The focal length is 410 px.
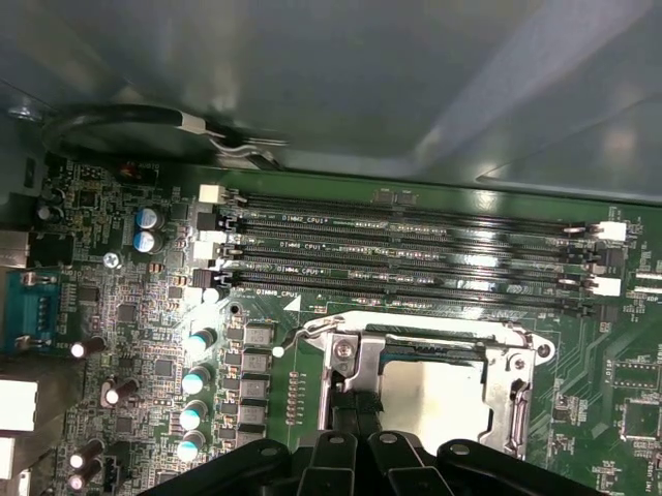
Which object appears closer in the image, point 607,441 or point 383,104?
point 383,104

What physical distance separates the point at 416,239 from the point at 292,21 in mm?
111

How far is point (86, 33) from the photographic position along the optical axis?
7.5 centimetres

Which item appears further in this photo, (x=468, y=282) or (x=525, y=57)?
(x=468, y=282)

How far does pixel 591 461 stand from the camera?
0.17 meters

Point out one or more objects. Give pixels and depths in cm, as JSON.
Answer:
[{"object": "socket", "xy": [352, 357], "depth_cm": 16.2}, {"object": "cpu", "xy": [434, 399], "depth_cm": 16.0}, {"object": "green motherboard", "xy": [134, 331], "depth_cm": 16.5}]

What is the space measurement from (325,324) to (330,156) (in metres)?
0.07

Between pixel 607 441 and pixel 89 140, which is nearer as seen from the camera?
pixel 89 140

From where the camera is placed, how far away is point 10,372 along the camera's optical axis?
14.0cm

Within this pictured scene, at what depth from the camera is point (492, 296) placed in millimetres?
166

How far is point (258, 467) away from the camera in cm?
9.8

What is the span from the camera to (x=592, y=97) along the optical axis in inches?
2.98

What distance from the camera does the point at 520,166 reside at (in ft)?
0.44

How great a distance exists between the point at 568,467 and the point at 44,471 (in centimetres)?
21.3

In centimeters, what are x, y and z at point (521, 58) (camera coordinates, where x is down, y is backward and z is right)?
(-3.3, -6.8, 3.2)

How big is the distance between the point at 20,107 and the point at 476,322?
16.8cm

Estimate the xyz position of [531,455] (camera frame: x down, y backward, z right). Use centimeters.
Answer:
(8.5, -16.9, 8.4)

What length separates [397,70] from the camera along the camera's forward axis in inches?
3.17
